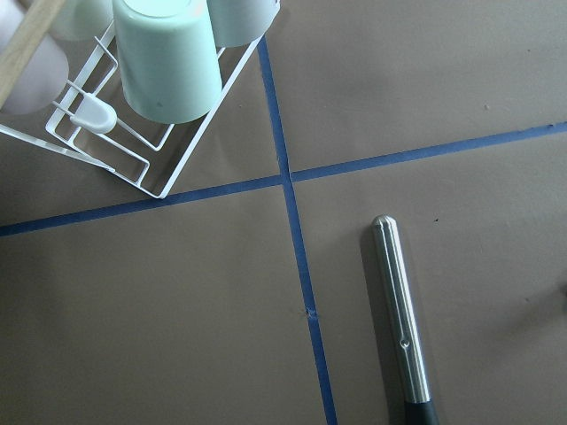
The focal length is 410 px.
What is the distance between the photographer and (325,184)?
40.3 centimetres

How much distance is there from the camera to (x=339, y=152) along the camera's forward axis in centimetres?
40.4

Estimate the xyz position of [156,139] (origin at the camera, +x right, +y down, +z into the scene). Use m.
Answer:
(-0.125, -0.074, 0.403)

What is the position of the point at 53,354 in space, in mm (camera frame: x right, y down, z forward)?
(-224, 136, 399)

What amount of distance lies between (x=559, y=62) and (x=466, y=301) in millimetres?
253

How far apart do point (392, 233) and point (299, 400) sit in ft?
0.60

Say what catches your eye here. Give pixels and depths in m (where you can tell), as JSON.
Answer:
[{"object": "cup rack", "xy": [133, 150]}, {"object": "steel muddler", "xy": [400, 310], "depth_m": 0.380}]

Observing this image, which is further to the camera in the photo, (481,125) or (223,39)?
(481,125)

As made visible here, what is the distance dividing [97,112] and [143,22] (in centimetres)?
6.1

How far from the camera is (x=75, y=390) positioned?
0.40m

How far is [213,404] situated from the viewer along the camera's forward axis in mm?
396

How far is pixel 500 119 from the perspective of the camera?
1.322ft

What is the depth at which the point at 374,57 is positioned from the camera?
0.41 m

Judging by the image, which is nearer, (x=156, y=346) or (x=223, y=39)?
(x=223, y=39)

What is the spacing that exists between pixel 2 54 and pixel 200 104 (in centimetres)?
12.3

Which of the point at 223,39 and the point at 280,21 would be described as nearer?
the point at 223,39

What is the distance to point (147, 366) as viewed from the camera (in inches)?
15.67

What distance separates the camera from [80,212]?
404mm
